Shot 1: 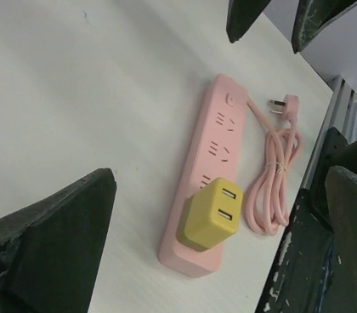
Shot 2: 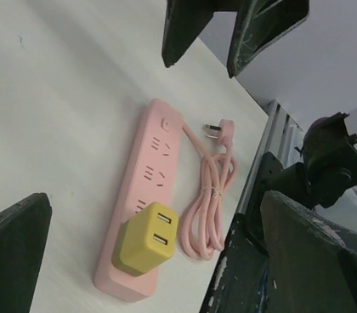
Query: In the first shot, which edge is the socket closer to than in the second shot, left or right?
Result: right
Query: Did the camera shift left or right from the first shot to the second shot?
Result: right
